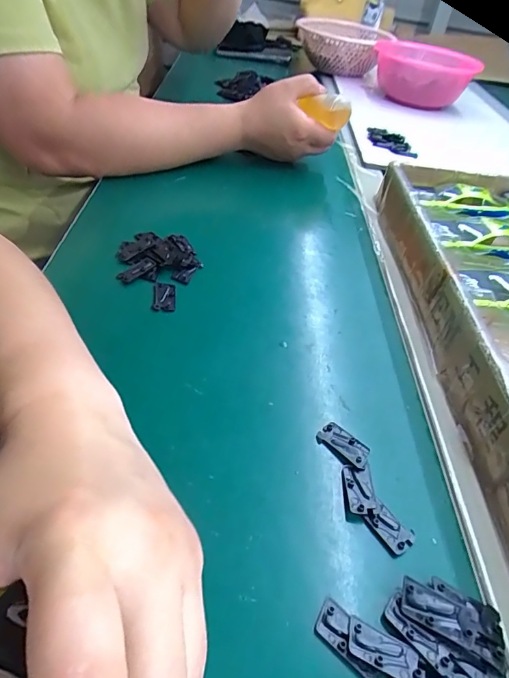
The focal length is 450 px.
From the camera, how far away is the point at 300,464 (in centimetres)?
27.2

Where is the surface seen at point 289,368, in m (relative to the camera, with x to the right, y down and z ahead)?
(0.025, 0.022, 0.327)

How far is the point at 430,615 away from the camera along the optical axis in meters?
0.210

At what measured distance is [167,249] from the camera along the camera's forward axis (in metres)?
0.400

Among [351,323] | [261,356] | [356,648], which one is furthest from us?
[351,323]

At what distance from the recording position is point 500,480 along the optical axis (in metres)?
0.257

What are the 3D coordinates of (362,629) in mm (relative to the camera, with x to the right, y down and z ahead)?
(49, 134, 207)

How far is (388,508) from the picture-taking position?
9.92 inches

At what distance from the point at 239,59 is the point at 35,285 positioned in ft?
2.729

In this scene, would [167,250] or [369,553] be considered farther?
[167,250]

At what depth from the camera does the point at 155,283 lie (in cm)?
37.8

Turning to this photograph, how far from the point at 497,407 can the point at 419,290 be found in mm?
145

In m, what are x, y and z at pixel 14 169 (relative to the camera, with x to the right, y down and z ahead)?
(-0.301, -0.213, 0.563)

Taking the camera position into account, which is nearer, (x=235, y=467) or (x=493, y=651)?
(x=493, y=651)

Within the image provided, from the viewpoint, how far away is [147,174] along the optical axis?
1.713 feet

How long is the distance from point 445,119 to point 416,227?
511 mm

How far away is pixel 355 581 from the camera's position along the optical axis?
0.226m

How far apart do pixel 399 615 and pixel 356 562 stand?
30 mm

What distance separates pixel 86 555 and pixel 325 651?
0.462ft

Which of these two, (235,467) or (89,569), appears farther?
(235,467)

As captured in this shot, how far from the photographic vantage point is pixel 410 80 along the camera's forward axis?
0.730m

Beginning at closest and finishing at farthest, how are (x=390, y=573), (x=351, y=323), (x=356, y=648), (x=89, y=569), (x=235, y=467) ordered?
(x=89, y=569), (x=356, y=648), (x=390, y=573), (x=235, y=467), (x=351, y=323)

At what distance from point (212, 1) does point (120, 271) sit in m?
0.551
